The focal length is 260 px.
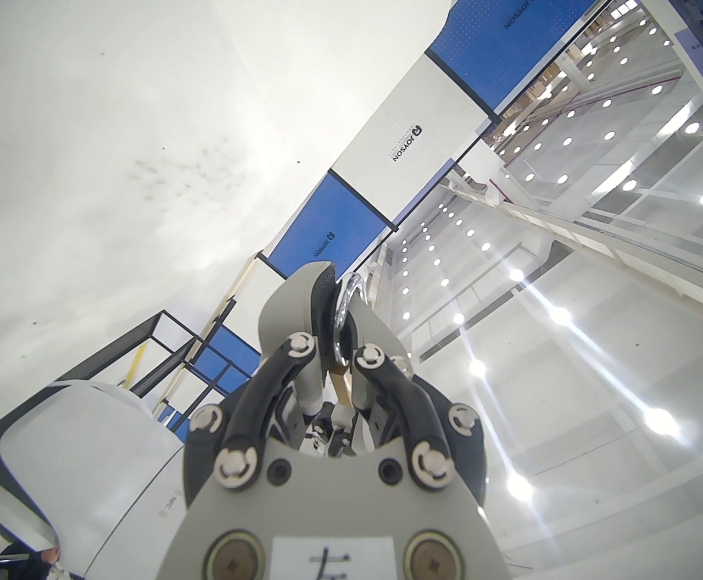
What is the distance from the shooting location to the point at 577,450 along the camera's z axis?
5.235 metres

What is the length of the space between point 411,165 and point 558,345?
265.20 inches

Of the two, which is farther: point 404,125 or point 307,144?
point 404,125

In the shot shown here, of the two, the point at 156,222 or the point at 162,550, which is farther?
the point at 162,550

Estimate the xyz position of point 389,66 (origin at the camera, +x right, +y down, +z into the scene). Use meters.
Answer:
(0.073, -0.344, 0.385)

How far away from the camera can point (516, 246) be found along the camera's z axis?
9039 millimetres

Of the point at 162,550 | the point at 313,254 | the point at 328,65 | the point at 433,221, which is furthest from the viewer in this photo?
the point at 433,221

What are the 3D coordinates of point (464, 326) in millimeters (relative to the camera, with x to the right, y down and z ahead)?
(4392, 1236, 9302)

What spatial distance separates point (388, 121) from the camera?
2.760m

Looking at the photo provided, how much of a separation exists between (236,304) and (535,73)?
17.363ft

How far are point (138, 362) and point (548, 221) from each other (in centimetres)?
1067.6

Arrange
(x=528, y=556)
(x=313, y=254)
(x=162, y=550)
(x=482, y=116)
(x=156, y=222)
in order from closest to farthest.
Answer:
(x=156, y=222)
(x=162, y=550)
(x=482, y=116)
(x=313, y=254)
(x=528, y=556)

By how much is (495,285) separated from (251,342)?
822.7 centimetres

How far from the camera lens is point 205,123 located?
0.170 meters

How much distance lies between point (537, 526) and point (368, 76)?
8371mm

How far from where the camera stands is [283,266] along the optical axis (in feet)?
13.126

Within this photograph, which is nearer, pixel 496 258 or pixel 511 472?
pixel 511 472

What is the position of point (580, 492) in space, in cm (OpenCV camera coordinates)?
(487.9, 411.7, 485.5)

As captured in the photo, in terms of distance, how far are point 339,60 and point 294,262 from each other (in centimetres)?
372.8

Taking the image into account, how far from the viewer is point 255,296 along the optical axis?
4.943 metres

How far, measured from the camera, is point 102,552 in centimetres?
30.5

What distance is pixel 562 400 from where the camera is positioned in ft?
19.615

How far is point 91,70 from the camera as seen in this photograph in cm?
9.4
